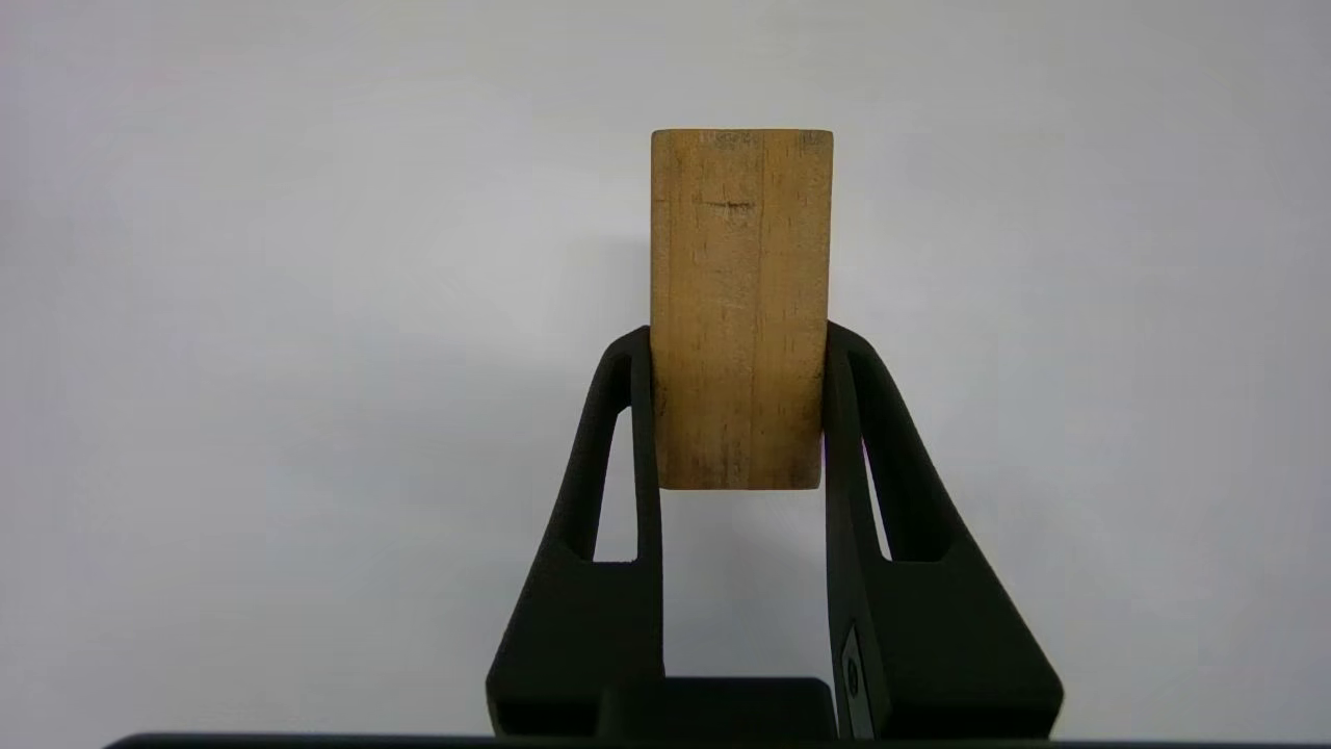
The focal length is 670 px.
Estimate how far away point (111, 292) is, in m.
0.19
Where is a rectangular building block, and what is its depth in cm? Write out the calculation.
Location: (739, 307)
Opposite edges: (740, 489), (742, 129)
Apparent size = √((742 − 740)² + (489 − 129)²) = 360 px
True size ≈ 6.5 cm
Distance = focal length × true size ÷ apparent size = 670 × 6.5 ÷ 360 = 12.1 cm
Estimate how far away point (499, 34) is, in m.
0.20
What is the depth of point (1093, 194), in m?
0.20
